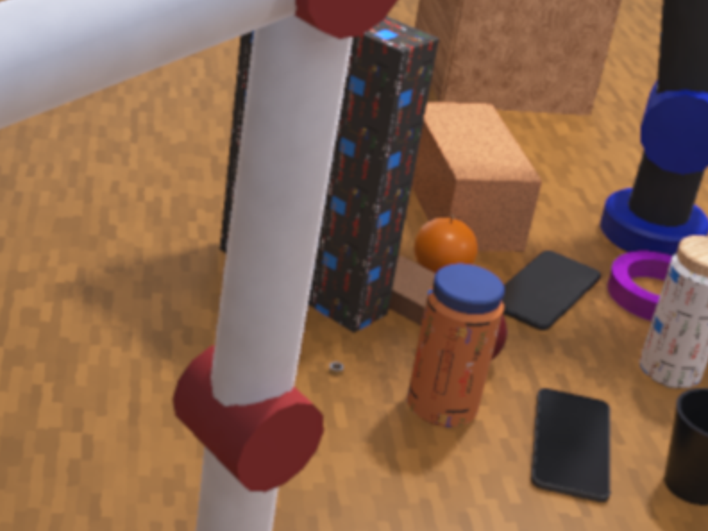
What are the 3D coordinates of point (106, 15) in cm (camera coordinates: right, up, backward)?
(-11.6, 11.8, -59.4)

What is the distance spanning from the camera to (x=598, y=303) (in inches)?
55.21

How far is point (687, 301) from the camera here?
48.48 inches

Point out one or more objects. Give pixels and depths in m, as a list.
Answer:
- box [476, 176]: 1.412 m
- phone [547, 290]: 1.394 m

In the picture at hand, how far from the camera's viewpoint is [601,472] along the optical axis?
3.769 ft

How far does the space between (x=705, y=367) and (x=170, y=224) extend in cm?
58.5

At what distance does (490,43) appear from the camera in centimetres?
173.5

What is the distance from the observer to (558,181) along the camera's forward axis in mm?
1633

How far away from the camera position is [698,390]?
114.8cm

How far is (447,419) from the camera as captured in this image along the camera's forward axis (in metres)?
1.17

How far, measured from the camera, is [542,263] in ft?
4.72

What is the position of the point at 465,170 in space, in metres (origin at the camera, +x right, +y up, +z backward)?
(0.122, 0.104, -1.419)
